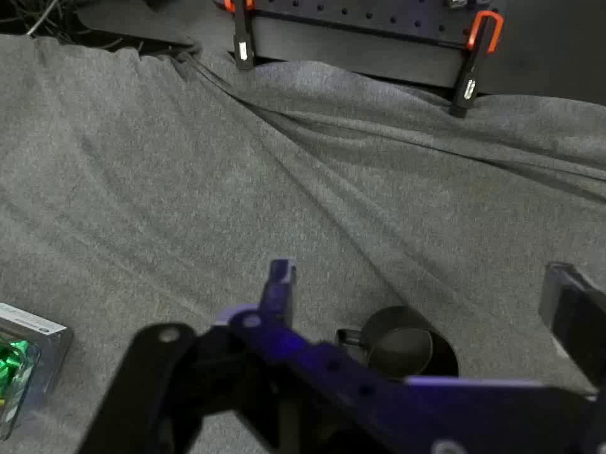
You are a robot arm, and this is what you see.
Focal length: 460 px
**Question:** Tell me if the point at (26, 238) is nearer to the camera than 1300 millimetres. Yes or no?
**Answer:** yes

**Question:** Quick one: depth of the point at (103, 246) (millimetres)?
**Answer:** 512 millimetres

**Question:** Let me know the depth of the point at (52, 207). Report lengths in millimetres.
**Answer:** 514 millimetres

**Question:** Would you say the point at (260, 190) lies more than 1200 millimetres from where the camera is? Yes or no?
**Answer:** no

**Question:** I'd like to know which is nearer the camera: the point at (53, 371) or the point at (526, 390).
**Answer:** the point at (526, 390)

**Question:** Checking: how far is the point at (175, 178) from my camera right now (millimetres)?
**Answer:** 505 millimetres

